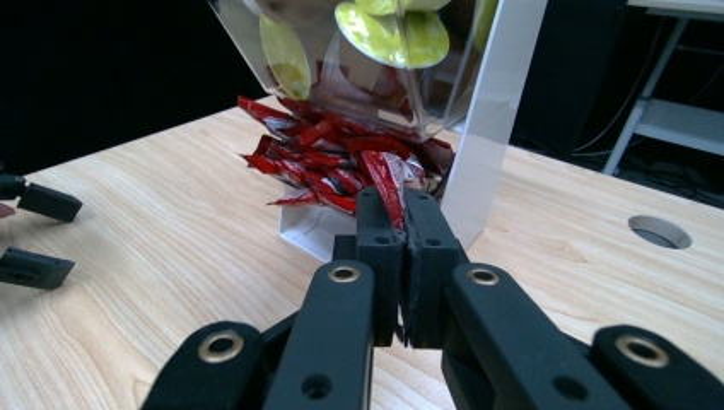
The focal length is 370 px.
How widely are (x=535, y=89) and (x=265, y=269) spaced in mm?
1570

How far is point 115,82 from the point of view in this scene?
81.9 cm

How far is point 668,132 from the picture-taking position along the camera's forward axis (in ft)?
4.58

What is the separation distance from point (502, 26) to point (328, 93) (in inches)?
3.84

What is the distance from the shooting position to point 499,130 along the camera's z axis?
25.8cm

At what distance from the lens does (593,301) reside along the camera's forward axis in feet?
0.90

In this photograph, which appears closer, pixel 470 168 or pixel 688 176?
pixel 470 168

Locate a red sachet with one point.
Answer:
[388, 190]

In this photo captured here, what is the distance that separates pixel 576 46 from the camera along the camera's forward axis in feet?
4.39

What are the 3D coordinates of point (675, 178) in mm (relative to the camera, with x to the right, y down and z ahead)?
(1451, -121, 1701)

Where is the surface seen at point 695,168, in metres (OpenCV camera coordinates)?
(1.609, -0.175, 1.772)

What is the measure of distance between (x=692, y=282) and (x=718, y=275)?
0.03m

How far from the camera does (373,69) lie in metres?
0.17

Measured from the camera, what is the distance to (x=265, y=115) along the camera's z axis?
241 mm

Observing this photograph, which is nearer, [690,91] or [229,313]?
[229,313]

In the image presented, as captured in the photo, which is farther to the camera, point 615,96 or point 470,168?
point 615,96

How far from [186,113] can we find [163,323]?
84.3 centimetres

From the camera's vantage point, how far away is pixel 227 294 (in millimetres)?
273
